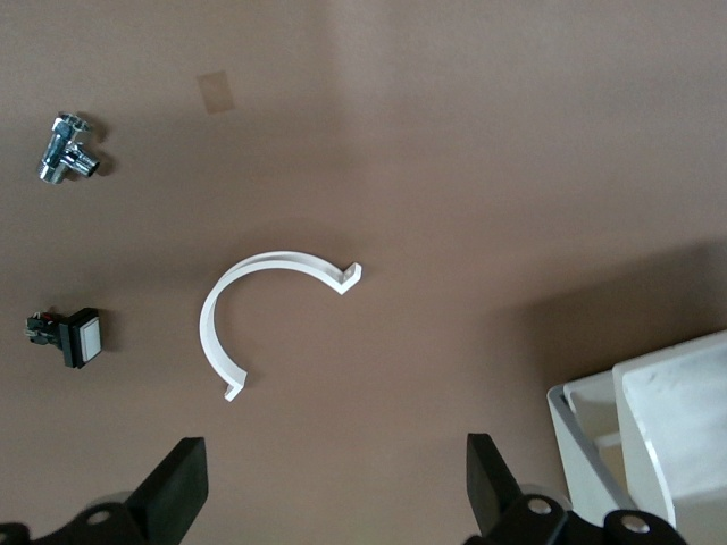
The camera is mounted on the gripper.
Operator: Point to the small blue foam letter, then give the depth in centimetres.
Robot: small blue foam letter not visible
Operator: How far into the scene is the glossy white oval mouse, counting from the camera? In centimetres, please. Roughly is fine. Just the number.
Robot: not found
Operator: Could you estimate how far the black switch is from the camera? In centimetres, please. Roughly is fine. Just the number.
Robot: 41
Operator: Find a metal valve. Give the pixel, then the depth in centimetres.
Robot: x=68, y=151, 35 cm
